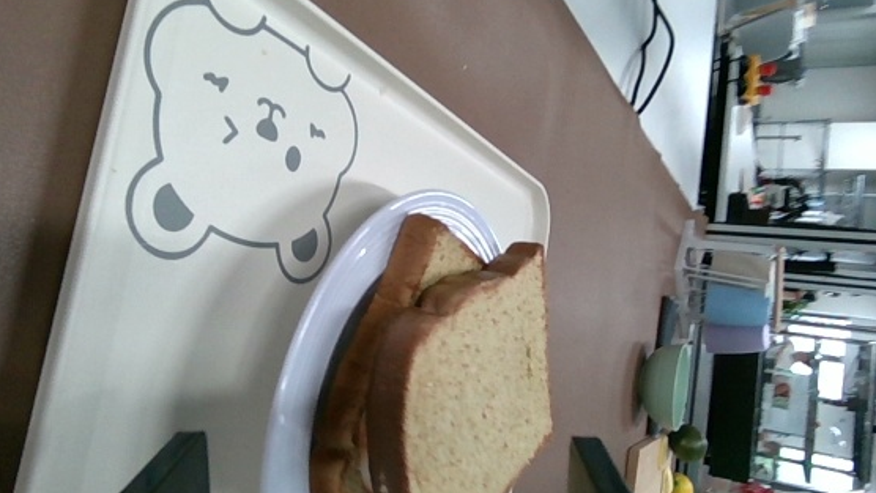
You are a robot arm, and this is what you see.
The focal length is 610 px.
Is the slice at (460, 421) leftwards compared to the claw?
No.

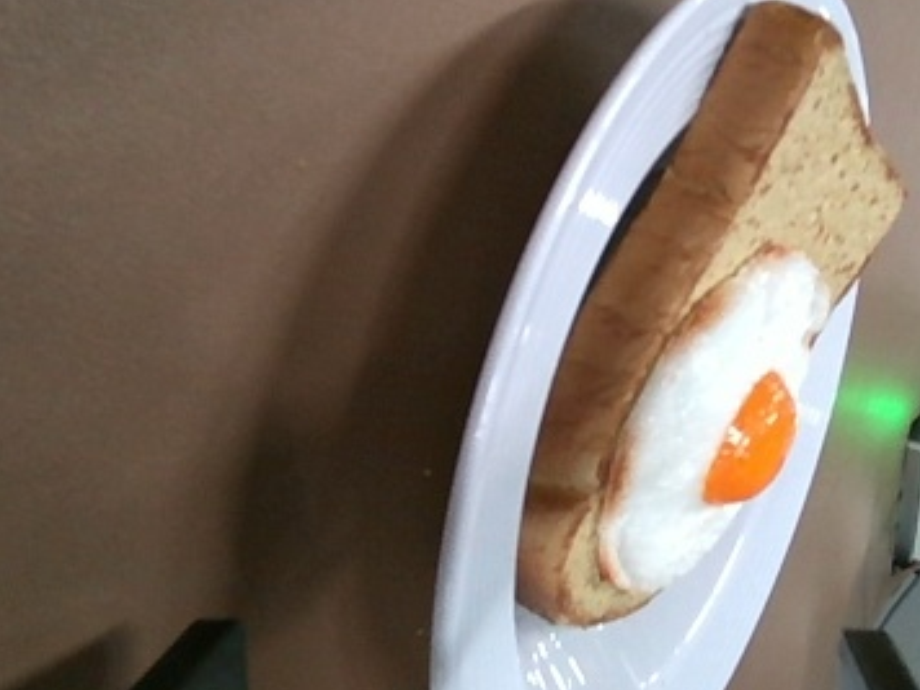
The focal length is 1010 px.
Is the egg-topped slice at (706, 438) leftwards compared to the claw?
No.

